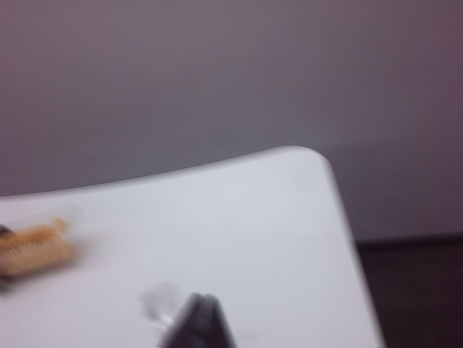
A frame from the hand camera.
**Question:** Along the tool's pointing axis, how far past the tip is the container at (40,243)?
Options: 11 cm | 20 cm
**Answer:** 20 cm

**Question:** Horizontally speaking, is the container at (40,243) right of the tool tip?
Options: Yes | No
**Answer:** No

